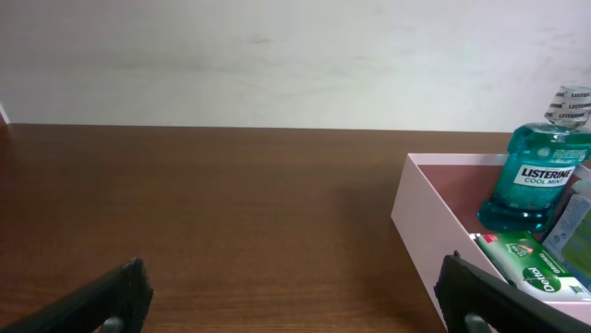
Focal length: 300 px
### Which way is the teal mouthwash bottle from the gripper, left or right?
A: right B: left
A

### how far till the fingertips are even with the teal mouthwash bottle
A: 121 millimetres B: 69 millimetres C: 213 millimetres
C

